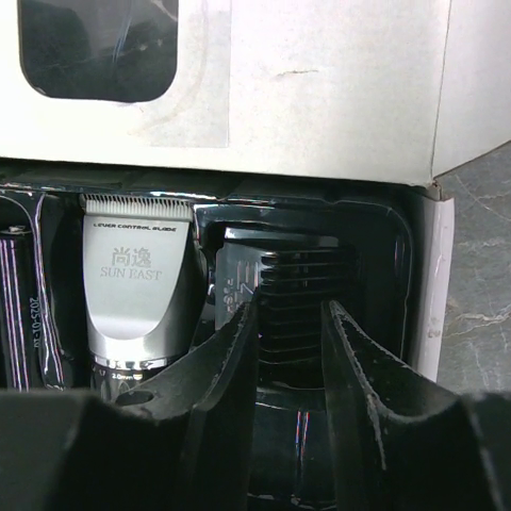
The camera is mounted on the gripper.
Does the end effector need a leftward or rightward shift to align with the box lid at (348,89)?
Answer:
right
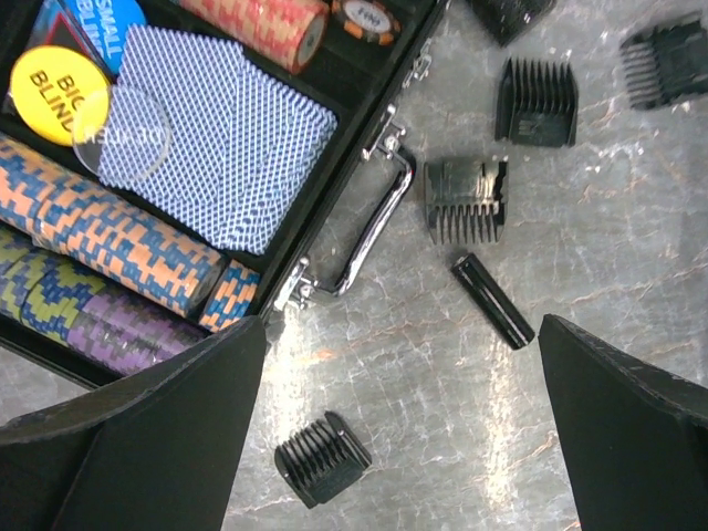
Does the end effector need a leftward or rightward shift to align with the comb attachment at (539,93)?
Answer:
right
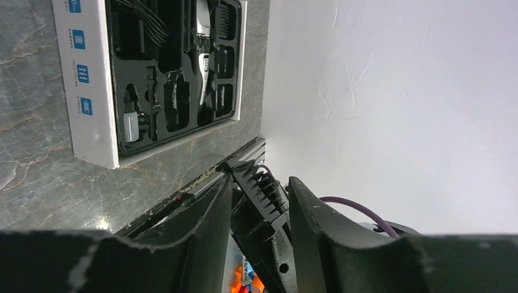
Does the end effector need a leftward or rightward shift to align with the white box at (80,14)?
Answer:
left
